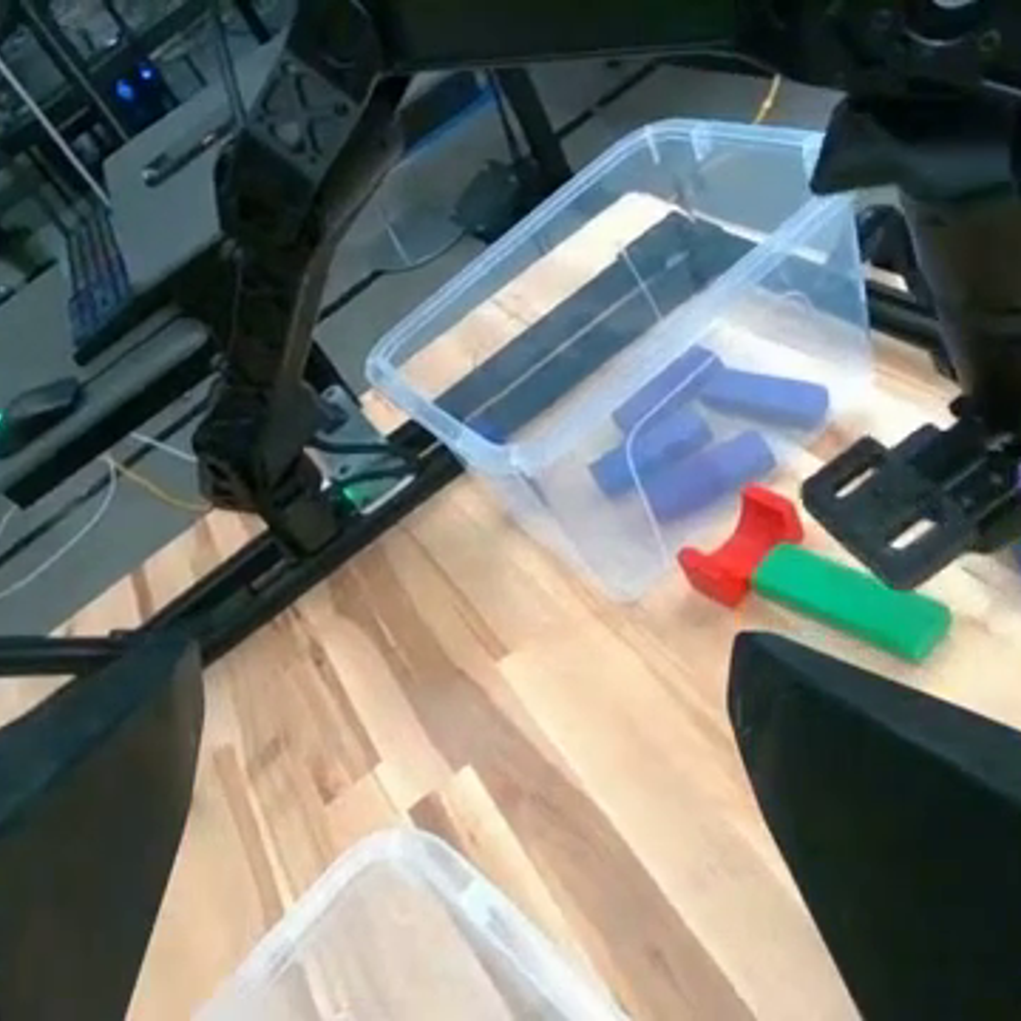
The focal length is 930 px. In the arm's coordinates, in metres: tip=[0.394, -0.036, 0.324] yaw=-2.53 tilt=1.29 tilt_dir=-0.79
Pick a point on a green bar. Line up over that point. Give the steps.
Green bar: pixel (855, 602)
Where the gripper would land: below the picture
Offset right in the picture ≈ 0.067 m
Offset up in the picture ≈ 0.245 m
Picture right, in the arm's axes = (cos(yaw), sin(yaw)) = (cos(-2.53), sin(-2.53)) = (-0.819, -0.574)
Picture up, in the arm's axes = (-sin(yaw), cos(yaw)) = (0.574, -0.819)
Move = offset right × picture right + offset up × picture up = 0.067 × (-0.819, -0.574) + 0.245 × (0.574, -0.819) = (0.086, -0.239) m
Target = tip + move = (0.394, -0.036) + (0.086, -0.239) = (0.480, -0.275) m
Distance to move = √(0.086² + (-0.239)²) = 0.254 m
Lined up before the move (within 0.02 m)? 0.254 ≥ 0.02, so no
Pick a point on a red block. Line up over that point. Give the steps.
Red block: pixel (741, 540)
Where the gripper would land: below the picture
Offset right in the picture ≈ 0.031 m
Offset up in the picture ≈ 0.312 m
Picture right, in the arm's axes = (cos(yaw), sin(yaw)) = (cos(-2.53), sin(-2.53)) = (-0.819, -0.574)
Picture up, in the arm's axes = (-sin(yaw), cos(yaw)) = (0.574, -0.819)
Move = offset right × picture right + offset up × picture up = 0.031 × (-0.819, -0.574) + 0.312 × (0.574, -0.819) = (0.154, -0.273) m
Target = tip + move = (0.394, -0.036) + (0.154, -0.273) = (0.548, -0.309) m
Distance to move = √(0.154² + (-0.273)²) = 0.313 m
Lined up before the move (within 0.02 m)? 0.313 ≥ 0.02, so no
